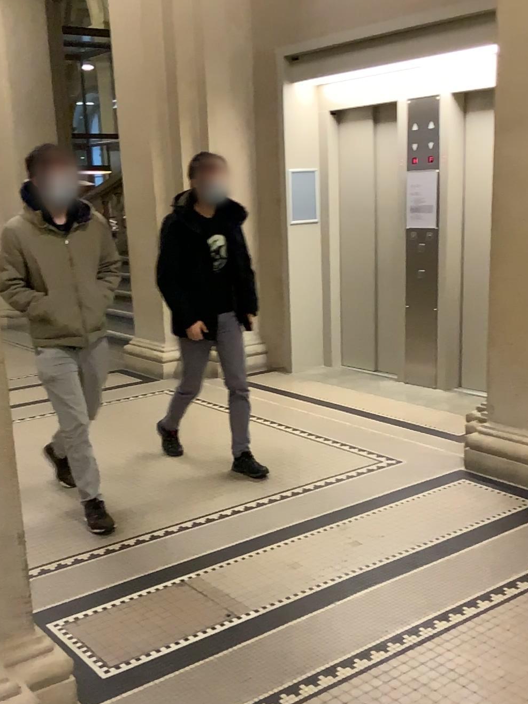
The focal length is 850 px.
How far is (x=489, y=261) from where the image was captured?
4.61 meters

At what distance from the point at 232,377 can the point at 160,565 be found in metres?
1.42

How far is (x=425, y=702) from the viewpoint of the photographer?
8.61 feet

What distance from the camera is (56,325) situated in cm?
411

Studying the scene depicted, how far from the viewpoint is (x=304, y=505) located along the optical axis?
4320 millimetres

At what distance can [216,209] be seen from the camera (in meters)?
4.73

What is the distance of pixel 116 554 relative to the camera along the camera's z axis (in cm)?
381

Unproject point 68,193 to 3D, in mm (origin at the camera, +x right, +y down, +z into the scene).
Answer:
(-936, -758, 4094)

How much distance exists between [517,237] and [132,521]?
96.4 inches

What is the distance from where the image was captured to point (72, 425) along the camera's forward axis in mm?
4117

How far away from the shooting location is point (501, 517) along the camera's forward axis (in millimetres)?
4040

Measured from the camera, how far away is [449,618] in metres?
3.13

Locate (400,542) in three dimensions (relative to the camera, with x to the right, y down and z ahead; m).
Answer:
(0.62, 0.86, 3.83)

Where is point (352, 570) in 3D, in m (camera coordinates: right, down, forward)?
(0.38, 0.92, 3.58)
